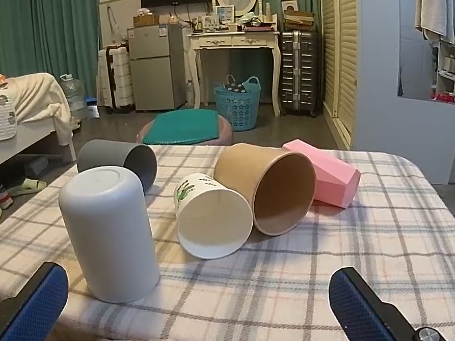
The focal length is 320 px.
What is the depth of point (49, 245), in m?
0.33
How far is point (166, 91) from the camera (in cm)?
277.8
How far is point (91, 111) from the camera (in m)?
3.08
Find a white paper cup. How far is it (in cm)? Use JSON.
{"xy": [213, 216], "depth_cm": 28.8}
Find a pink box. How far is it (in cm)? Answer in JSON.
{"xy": [325, 177], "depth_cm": 33.8}
